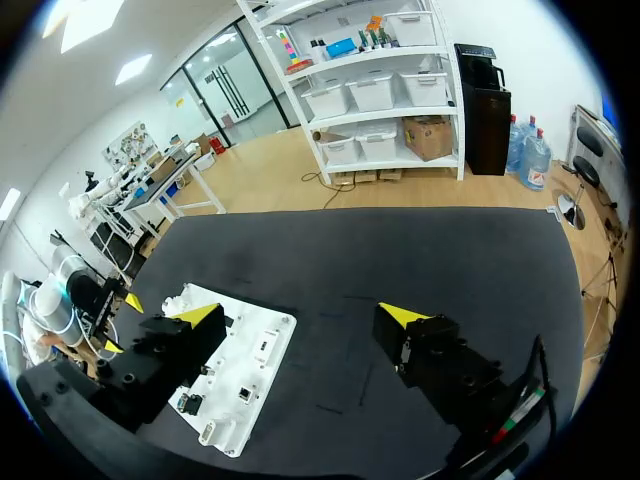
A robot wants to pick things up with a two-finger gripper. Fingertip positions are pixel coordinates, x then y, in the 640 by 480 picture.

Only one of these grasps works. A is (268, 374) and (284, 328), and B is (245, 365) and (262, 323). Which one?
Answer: A

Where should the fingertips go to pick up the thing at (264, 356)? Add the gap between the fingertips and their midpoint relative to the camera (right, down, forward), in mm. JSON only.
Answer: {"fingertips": [[254, 341], [287, 353]], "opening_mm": 58, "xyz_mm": [-53, 158, 262]}

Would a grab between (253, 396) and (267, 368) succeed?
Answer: No

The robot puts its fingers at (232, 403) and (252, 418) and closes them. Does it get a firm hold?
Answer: No

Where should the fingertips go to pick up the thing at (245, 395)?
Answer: [[243, 409], [255, 381]]

